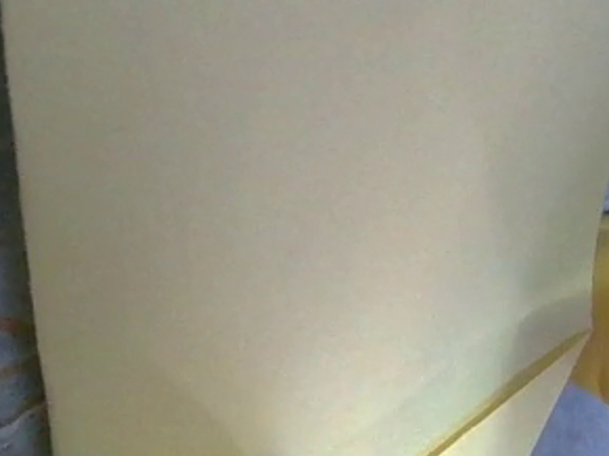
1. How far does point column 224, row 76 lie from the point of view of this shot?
7.4 cm
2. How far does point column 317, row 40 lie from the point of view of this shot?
8.3 cm
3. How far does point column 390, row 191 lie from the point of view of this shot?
10.2 cm
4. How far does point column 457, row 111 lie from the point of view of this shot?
11.0 cm
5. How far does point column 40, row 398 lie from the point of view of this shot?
6.7 cm
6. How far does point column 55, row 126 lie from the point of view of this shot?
6.0 cm
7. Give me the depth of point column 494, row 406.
14.4 cm
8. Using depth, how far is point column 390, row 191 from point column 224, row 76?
3.4 cm
